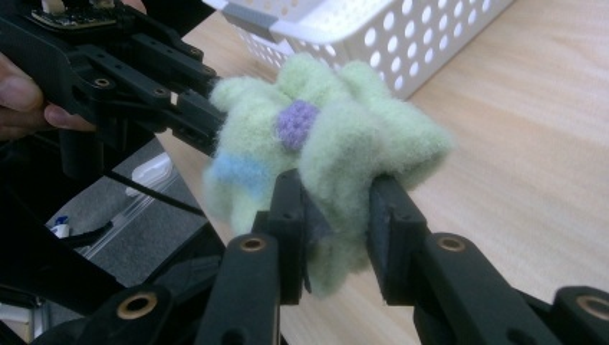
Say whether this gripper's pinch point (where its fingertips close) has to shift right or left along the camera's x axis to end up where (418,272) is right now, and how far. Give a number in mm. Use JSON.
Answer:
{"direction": "right", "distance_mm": 17}

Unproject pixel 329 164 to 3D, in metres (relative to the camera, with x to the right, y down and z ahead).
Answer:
(0.007, -0.002, 0.082)

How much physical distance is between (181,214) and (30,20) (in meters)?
1.161

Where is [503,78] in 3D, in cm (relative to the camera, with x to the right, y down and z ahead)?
(13.3, -6.3, 20.7)

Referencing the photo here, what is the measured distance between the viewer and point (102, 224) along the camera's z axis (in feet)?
4.527

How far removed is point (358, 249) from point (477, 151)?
0.133 m

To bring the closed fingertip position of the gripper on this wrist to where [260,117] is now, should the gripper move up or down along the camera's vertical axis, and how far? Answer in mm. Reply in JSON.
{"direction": "up", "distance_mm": 26}

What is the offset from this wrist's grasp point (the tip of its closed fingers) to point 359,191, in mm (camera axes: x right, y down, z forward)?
(7, -1, -26)

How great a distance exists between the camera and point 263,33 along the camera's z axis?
0.215 meters

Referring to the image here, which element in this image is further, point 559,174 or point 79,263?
point 79,263

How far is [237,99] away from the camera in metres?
0.137

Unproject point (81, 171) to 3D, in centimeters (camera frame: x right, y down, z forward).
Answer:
(-15.4, 0.0, 21.4)

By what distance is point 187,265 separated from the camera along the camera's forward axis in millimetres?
315

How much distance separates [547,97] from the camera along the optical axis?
0.187m

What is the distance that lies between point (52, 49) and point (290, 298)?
14.5 cm

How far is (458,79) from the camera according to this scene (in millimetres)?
221

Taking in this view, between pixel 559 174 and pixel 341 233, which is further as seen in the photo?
pixel 559 174

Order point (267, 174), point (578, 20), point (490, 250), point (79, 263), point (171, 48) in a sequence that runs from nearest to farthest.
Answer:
1. point (267, 174)
2. point (490, 250)
3. point (171, 48)
4. point (578, 20)
5. point (79, 263)

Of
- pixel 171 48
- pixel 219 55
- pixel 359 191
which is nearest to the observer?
pixel 359 191

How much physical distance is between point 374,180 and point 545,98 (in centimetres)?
16.8

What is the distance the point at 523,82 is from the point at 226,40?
0.340m

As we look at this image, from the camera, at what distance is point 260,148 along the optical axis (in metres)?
0.111

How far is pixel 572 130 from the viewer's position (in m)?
0.171

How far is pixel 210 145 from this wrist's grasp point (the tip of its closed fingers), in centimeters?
7.2

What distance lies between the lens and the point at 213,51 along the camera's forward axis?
16.01 inches

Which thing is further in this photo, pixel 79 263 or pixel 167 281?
pixel 79 263

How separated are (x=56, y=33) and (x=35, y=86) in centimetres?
2.7
